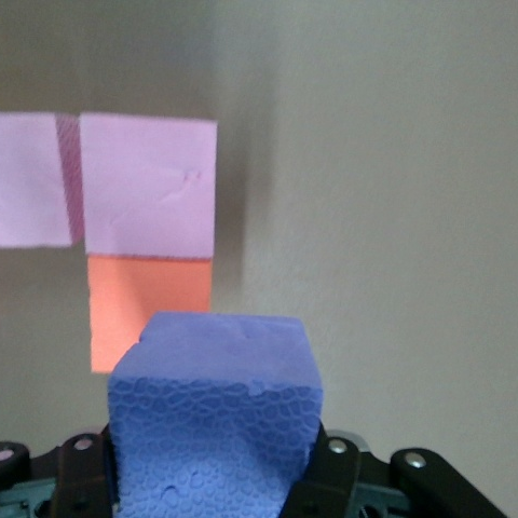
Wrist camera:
### Sweeping your gaze down the frame from its upper edge, which would you notice first, the orange block at <131, 288> or the purple block at <148, 167>?
the purple block

### Suppose a cable pulls the orange block at <131, 288> and the bluish block at <215, 396> toward the lens at the same speed. Does the bluish block at <215, 396> arrive first?
yes

### Turning the picture a quarter turn clockwise, is the bluish block at <215, 396> then below or above the orange block at <131, 288>?
below

### To start with the leftmost of the two items in the image, which should the arm pick up, the orange block at <131, 288> or the bluish block at <215, 396>?
the orange block

